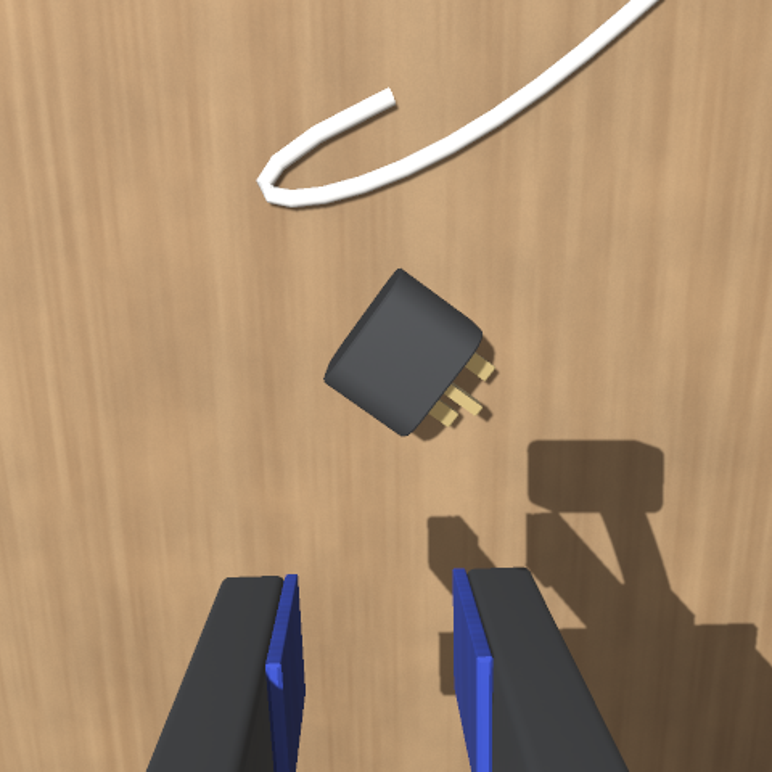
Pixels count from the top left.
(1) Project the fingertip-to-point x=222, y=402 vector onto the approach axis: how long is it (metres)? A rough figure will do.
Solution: 0.16 metres
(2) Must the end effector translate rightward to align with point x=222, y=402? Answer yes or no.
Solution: no
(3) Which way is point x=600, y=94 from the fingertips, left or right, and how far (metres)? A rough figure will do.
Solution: right by 0.08 metres
